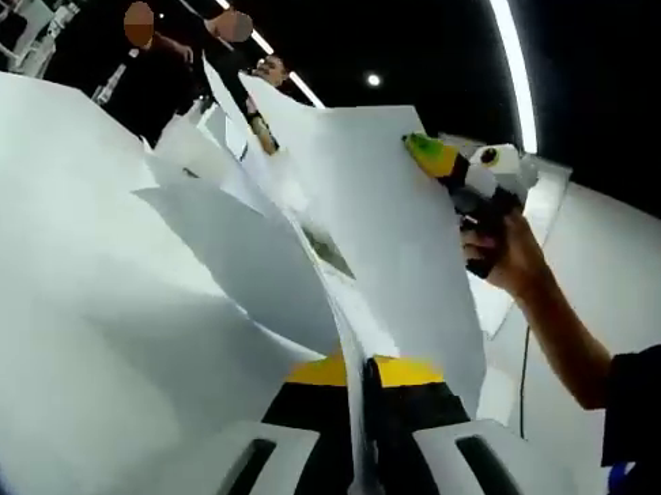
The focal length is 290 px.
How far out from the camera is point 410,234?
0.679 feet

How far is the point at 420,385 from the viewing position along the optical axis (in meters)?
0.079

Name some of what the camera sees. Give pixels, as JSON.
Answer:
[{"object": "curling white printing sheet", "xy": [241, 263]}]

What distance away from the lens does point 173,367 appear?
135 millimetres

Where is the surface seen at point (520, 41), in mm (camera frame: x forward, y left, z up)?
(1217, -1220, 1340)

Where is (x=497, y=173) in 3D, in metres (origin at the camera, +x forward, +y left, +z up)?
(0.275, -0.184, 0.080)

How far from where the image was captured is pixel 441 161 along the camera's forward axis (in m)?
0.228

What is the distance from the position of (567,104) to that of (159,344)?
2.853 m

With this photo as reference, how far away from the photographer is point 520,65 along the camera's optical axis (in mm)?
1396

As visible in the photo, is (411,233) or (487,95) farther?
(487,95)

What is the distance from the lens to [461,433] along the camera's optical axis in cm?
5.2

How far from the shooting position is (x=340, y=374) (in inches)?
3.40

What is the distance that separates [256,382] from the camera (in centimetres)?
17.8

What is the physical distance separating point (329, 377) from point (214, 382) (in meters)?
0.103

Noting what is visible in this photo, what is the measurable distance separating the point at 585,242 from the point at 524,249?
2458 mm

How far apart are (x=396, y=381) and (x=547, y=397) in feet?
8.018

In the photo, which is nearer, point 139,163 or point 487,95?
point 139,163
